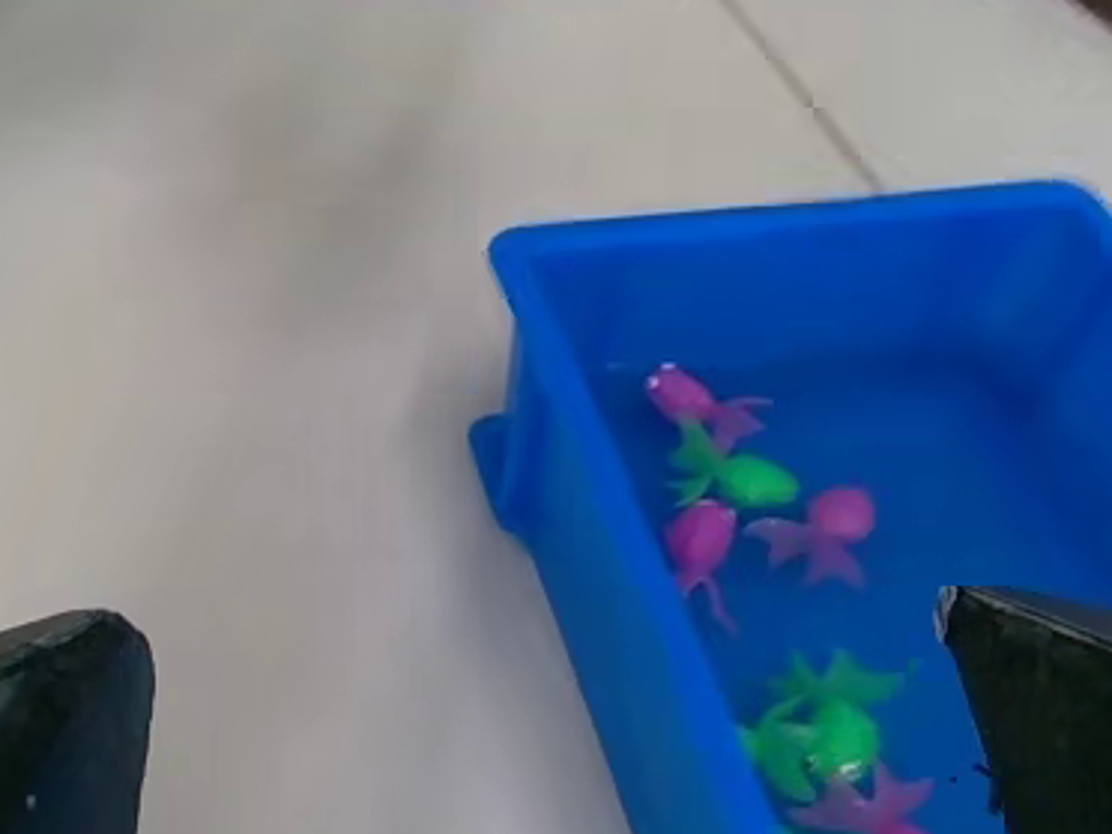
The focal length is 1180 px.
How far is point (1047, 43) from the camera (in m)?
0.568
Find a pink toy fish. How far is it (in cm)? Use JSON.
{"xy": [841, 515], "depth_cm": 32.8}
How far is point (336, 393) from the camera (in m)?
0.366
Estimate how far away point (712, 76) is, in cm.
51.3
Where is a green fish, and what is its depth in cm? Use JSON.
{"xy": [748, 479], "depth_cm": 32.8}
